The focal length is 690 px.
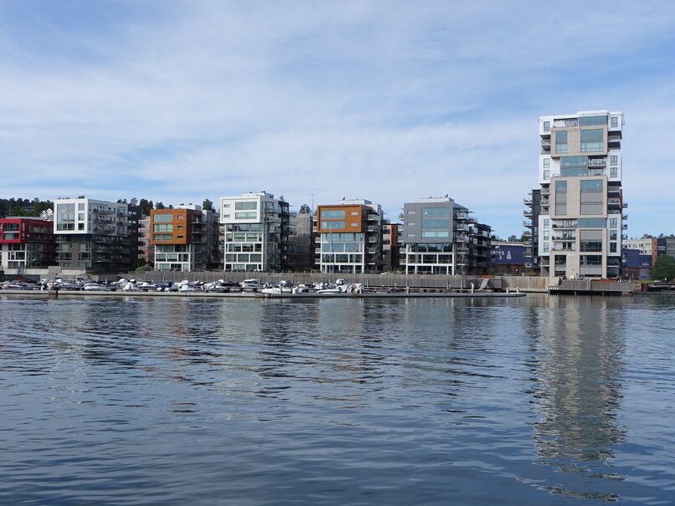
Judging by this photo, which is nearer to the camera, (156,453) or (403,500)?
(403,500)

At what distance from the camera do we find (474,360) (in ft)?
140

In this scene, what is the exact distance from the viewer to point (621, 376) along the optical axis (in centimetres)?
3640

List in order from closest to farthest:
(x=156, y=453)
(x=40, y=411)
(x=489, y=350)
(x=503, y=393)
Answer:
1. (x=156, y=453)
2. (x=40, y=411)
3. (x=503, y=393)
4. (x=489, y=350)

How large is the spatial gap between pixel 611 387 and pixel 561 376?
11.5ft

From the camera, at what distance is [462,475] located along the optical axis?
17510 mm

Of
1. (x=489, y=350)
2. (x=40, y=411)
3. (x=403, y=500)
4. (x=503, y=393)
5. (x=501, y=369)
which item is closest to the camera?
(x=403, y=500)

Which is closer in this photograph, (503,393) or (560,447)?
(560,447)

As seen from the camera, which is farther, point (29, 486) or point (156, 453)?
point (156, 453)

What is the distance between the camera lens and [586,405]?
27997mm

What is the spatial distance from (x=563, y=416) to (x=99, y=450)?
16092mm

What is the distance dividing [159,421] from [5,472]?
681 cm

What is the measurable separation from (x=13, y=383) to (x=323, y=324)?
42052mm

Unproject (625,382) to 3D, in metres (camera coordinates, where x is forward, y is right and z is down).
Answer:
(34.36, 13.85, 6.30)

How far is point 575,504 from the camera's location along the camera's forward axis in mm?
15537

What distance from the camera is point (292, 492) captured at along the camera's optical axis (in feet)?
51.9

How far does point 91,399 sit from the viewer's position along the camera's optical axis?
2715 centimetres

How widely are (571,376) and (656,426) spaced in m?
12.0

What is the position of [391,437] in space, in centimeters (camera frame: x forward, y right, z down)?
(2147, 163, 572)

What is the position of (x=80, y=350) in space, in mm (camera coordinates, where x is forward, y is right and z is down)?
(44654, -16949, 6491)

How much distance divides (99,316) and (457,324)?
132ft

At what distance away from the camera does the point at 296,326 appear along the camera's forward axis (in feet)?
224

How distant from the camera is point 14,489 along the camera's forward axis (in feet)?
50.2
